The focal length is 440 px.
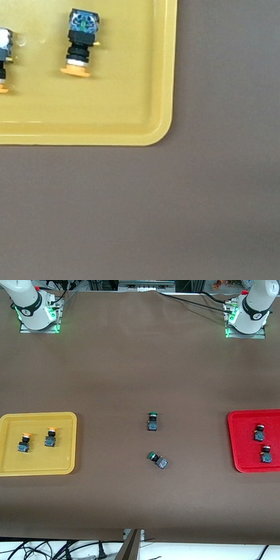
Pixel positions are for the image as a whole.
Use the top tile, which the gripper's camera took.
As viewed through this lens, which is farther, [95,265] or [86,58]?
[95,265]

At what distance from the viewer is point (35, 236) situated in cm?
62.5

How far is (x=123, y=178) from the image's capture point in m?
0.616

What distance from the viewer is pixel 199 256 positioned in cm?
64.4

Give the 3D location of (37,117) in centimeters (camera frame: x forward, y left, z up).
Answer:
(59.4, 14.0, 3.1)

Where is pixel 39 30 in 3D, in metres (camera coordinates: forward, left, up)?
(0.573, 0.131, 0.141)

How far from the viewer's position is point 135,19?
57.8 centimetres

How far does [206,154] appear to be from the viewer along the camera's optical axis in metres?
0.615

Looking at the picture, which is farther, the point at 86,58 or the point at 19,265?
the point at 19,265

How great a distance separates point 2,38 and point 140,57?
0.175 m

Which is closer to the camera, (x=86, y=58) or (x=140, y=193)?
(x=86, y=58)

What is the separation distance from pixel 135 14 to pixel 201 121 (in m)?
0.164

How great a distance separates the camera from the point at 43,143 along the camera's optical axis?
0.575 metres

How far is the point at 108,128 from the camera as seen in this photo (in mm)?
598

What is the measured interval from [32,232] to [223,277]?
28.9 cm

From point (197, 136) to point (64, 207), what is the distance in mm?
209

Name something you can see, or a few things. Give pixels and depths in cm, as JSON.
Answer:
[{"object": "shallow yellow plastic tray", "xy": [44, 129], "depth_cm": 58.7}]

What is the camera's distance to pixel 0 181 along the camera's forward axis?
60.7cm
